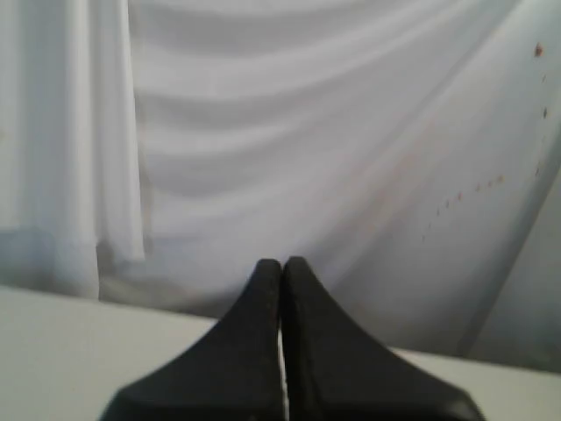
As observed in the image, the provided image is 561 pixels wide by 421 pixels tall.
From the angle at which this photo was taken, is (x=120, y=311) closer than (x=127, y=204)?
Yes

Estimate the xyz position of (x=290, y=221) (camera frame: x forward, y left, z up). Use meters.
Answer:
(0.860, -0.023, -0.061)

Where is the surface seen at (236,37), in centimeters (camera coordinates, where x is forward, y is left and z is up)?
(75.8, 7.5, 26.9)

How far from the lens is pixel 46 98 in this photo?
0.73m

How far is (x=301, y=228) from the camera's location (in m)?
0.86

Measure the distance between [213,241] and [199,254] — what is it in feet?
0.14

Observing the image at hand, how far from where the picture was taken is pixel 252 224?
0.86 m

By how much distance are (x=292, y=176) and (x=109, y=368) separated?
0.45m

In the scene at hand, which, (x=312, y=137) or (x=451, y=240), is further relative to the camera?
(x=451, y=240)

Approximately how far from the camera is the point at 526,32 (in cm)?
76.2

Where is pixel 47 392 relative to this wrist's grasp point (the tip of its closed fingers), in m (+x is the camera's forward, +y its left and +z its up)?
(0.420, 0.288, -0.217)

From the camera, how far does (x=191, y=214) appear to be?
2.823ft

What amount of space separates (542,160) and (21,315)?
94.1 centimetres

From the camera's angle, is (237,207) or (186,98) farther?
(237,207)

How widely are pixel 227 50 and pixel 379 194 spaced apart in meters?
0.39

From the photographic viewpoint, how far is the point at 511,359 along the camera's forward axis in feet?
2.98

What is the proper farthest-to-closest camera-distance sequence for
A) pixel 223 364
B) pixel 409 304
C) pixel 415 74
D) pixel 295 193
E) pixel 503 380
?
1. pixel 409 304
2. pixel 295 193
3. pixel 415 74
4. pixel 503 380
5. pixel 223 364

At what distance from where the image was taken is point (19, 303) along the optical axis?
70.3 cm

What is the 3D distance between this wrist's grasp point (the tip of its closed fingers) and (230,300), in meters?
0.81

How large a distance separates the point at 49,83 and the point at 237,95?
0.31 meters

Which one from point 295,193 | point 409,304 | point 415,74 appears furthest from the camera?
point 409,304

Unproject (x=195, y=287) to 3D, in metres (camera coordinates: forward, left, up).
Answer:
(0.902, 0.173, -0.201)

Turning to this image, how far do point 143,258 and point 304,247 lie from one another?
1.068ft

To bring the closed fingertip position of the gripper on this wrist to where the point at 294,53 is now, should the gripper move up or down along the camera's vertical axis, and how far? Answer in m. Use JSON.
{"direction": "up", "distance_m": 0.277}

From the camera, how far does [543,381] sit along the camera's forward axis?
2.295 ft

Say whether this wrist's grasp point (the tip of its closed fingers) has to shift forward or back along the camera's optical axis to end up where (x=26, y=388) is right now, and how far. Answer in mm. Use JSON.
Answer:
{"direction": "forward", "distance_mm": 421}

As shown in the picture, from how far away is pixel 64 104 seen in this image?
72.3 centimetres
